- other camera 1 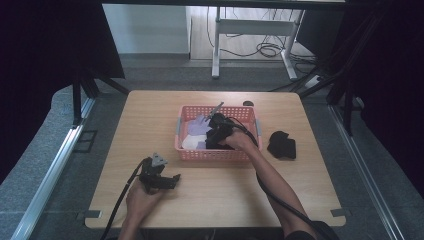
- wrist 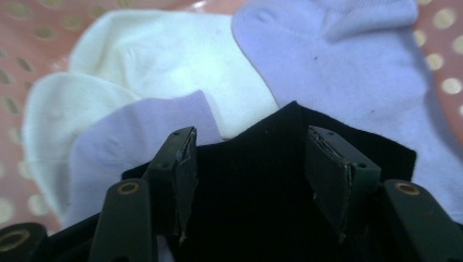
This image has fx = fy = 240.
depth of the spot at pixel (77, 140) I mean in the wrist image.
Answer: 11.5 centimetres.
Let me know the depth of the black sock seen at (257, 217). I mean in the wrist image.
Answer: 9.6 centimetres.
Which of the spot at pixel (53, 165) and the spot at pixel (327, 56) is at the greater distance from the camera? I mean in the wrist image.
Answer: The spot at pixel (327, 56).
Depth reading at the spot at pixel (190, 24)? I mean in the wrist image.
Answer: 14.8 centimetres.
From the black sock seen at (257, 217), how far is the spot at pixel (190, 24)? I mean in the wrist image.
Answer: 12.0 centimetres.
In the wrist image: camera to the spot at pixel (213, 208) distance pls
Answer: 9.3 centimetres.
